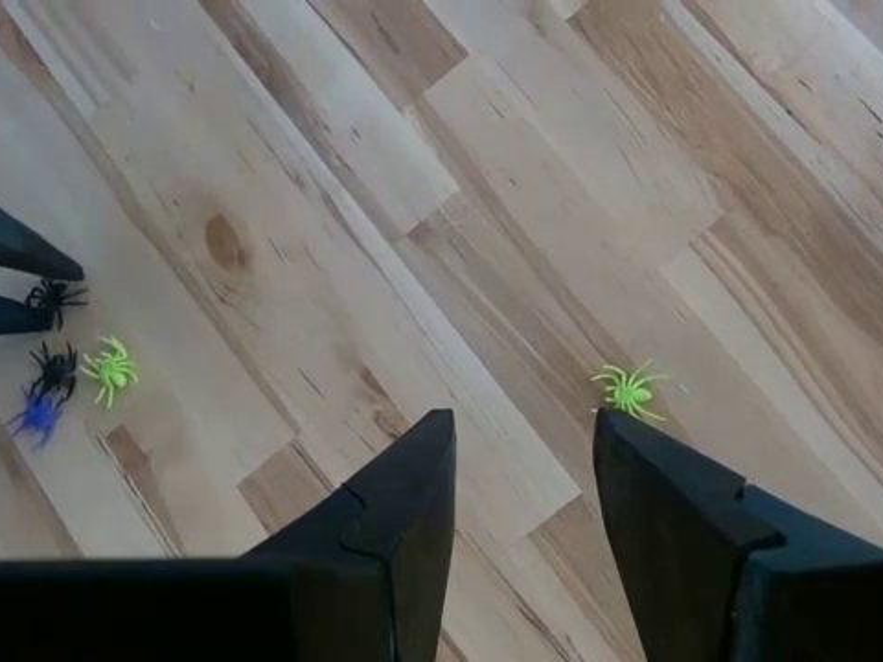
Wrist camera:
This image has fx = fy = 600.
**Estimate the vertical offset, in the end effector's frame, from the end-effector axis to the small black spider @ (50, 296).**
0.037 meters down

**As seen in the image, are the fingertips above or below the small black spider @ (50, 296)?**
Below

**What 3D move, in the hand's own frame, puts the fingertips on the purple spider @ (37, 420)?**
0.240 meters left, 0.097 meters down and 0.179 meters forward

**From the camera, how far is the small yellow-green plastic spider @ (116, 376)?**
0.304 meters

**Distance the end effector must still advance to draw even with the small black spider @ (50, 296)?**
0.205 meters

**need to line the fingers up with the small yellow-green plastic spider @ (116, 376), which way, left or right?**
Left

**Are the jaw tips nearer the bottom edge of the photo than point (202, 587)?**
No

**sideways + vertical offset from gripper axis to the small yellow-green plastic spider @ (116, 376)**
0.194 meters left and 0.072 meters down

